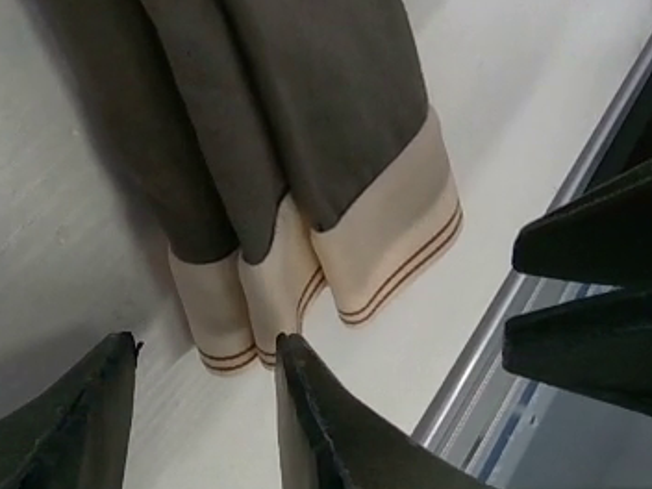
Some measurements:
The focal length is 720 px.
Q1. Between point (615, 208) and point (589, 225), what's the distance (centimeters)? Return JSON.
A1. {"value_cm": 0.6}

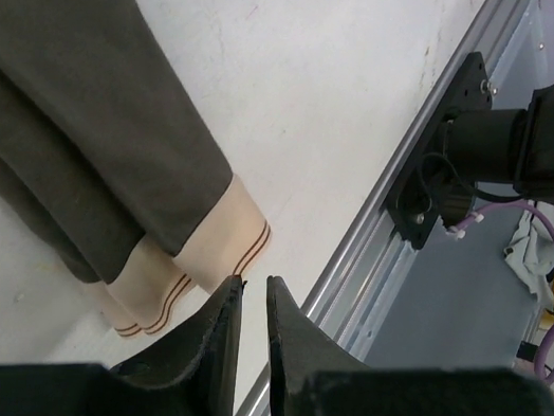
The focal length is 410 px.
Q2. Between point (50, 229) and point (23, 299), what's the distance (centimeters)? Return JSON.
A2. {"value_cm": 3.4}

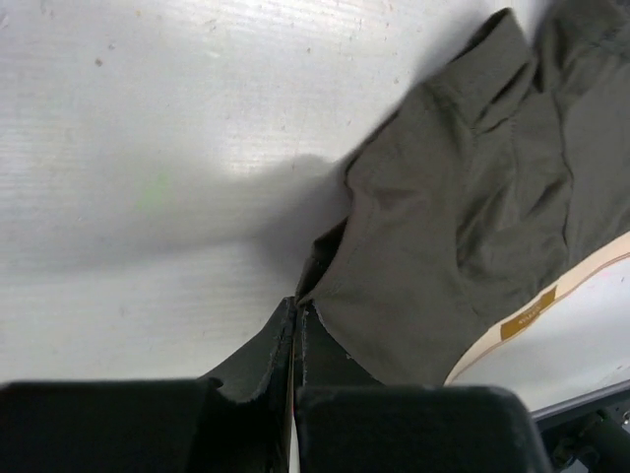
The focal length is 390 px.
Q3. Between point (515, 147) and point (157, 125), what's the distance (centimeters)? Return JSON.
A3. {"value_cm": 18.6}

